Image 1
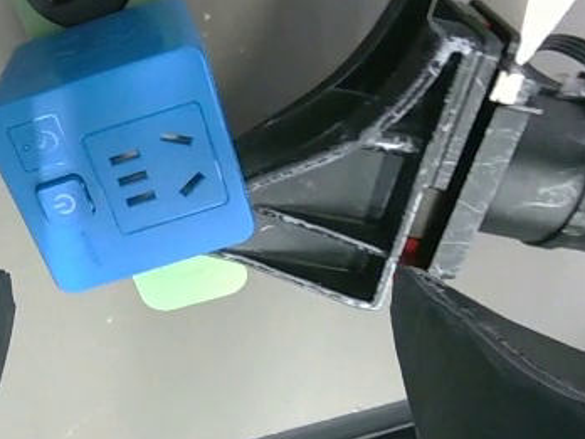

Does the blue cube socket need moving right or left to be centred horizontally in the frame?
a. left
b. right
b
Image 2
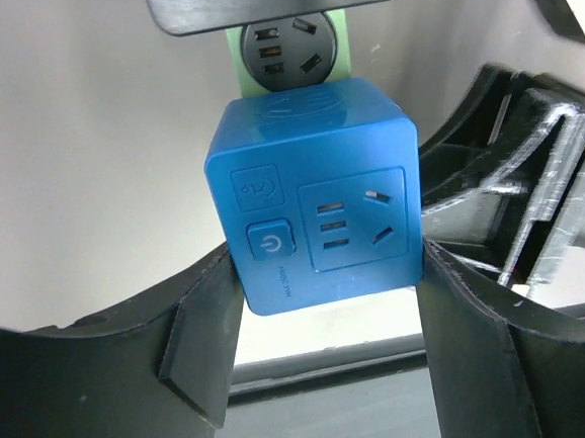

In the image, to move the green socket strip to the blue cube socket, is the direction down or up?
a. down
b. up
a
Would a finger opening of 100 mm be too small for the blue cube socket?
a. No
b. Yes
a
